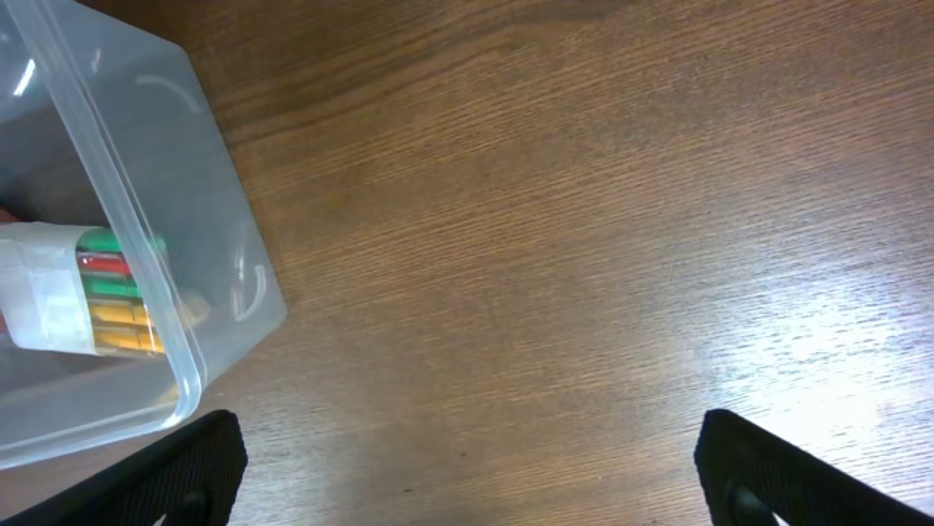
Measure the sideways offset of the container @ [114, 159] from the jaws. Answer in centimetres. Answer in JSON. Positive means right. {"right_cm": -13.1}
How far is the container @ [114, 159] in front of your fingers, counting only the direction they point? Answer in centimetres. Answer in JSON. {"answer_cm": 10.3}
